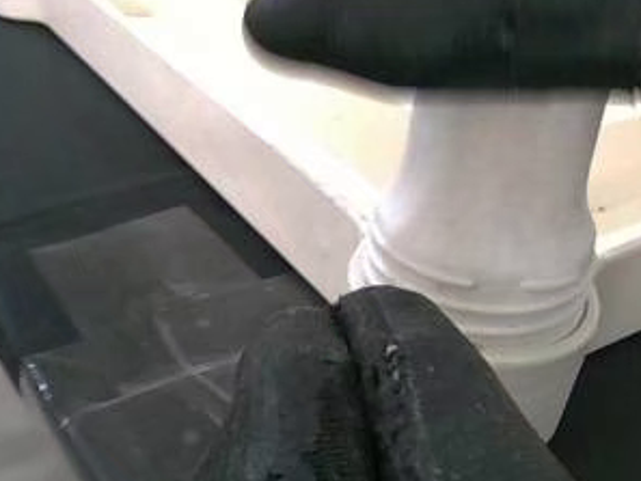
What is the Euclidean distance between the surface at (76, 259) and the surface at (70, 417)? -> Straight line: 6.1 cm.
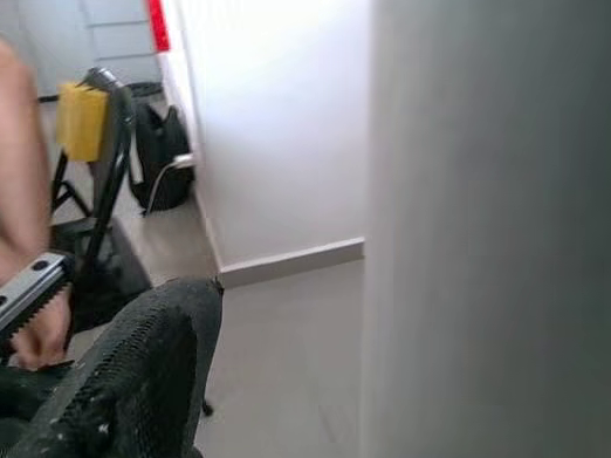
What is the Euclidean distance between the surface at (94, 443) and the surface at (101, 98)? -> Straight line: 85.7 cm.
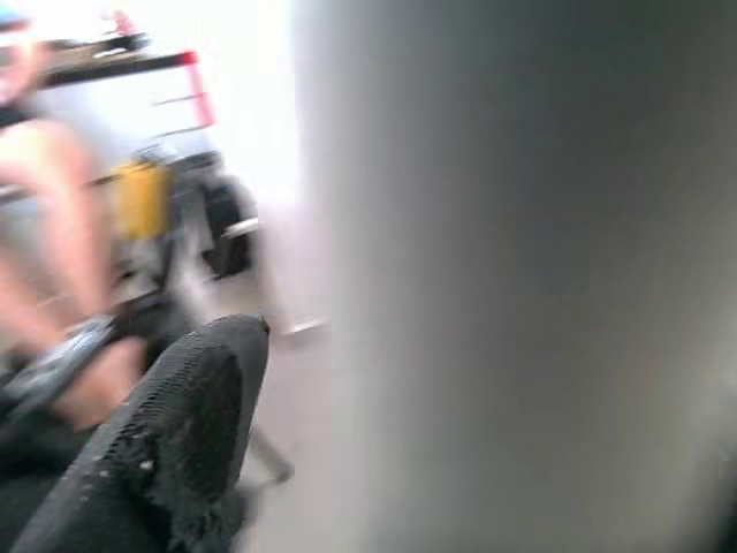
What is the Euclidean distance between the surface at (78, 476) and the surface at (138, 430)? -> Straight line: 0.9 cm.
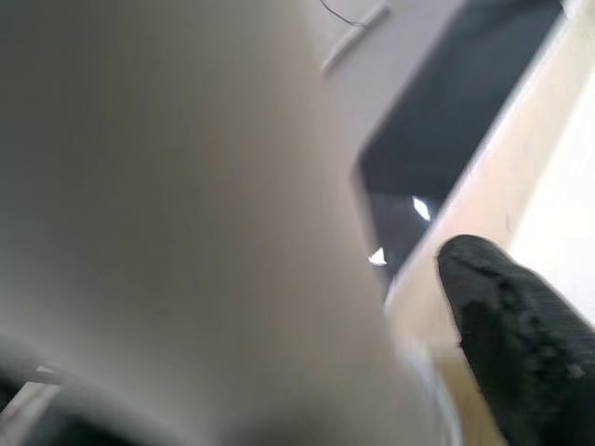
What is the Euclidean distance between the surface at (492, 416) and the surface at (24, 114)? -> Straight line: 11.7 cm.
